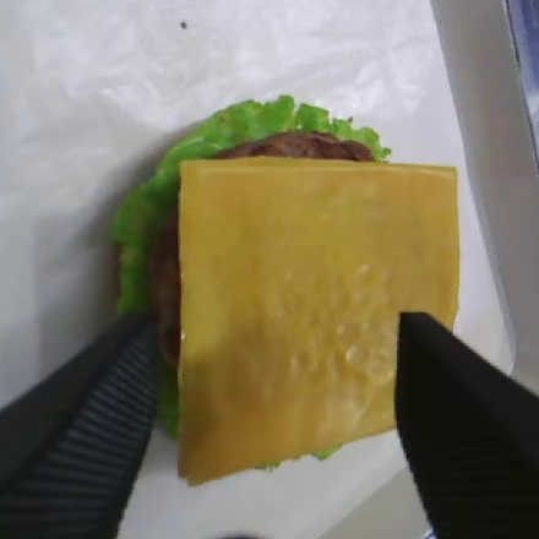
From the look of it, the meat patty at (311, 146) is 164 mm from the camera.
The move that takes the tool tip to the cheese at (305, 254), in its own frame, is 7 mm to the right, 3 mm up and 42 mm forward.
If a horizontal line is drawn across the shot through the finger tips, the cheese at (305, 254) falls above it.
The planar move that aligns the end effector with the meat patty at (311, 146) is 9 mm to the right and 28 mm up.
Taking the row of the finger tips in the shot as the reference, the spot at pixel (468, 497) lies below it.
